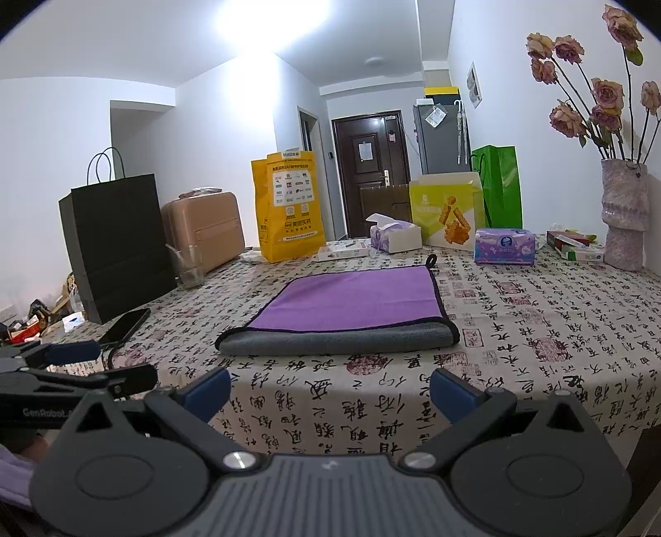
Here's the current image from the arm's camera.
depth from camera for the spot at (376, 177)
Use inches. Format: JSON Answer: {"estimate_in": 191.7}
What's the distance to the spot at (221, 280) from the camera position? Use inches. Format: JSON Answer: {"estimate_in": 31.0}
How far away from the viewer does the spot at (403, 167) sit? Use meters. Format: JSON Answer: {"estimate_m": 4.692}
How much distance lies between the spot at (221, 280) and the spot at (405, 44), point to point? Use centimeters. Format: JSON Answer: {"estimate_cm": 388.1}
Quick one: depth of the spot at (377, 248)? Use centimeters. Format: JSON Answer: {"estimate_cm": 84.5}
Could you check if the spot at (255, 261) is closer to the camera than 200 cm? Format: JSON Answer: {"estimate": true}
